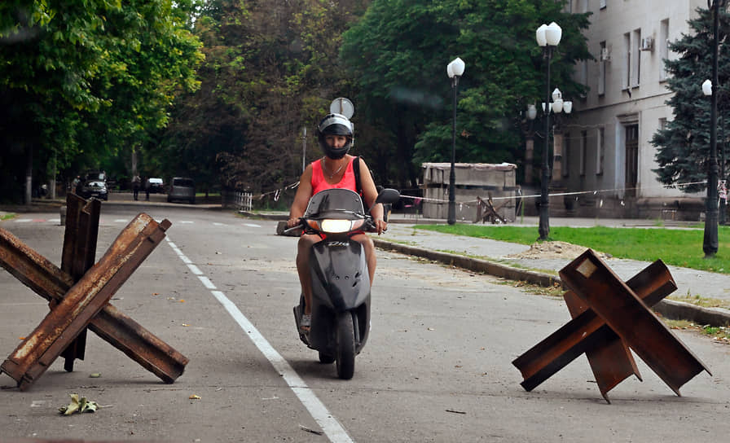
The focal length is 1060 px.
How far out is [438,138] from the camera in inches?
1978

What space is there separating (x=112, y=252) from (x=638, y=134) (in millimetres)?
48703

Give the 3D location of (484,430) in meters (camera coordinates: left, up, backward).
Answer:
(-0.64, -1.12, -5.70)

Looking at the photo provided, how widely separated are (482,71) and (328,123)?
4486cm

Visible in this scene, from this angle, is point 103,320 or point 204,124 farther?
point 204,124

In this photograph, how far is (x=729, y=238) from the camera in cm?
2547

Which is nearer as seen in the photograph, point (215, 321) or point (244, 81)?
point (215, 321)

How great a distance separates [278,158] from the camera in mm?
51344

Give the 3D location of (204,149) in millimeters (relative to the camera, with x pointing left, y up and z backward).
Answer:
(9263, 4172, -61469)

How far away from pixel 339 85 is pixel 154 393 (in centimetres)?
5120

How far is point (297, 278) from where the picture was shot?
15.0m

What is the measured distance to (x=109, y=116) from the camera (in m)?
46.9

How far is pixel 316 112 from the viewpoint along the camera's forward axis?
172 feet

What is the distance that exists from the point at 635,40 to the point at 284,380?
48643mm

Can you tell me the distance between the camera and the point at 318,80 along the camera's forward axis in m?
56.2

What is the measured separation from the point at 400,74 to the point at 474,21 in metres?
4.45

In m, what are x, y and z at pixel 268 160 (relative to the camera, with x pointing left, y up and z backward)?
(4.74, 2.98, -52.16)

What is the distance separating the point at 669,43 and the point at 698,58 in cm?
135

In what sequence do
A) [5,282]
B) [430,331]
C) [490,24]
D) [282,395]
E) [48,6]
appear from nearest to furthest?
[282,395] → [430,331] → [5,282] → [48,6] → [490,24]

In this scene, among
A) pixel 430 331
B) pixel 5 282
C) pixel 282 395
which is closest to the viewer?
pixel 282 395

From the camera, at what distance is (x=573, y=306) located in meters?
7.03

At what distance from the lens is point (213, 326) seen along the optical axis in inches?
386

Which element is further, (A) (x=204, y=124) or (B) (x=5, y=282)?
(A) (x=204, y=124)
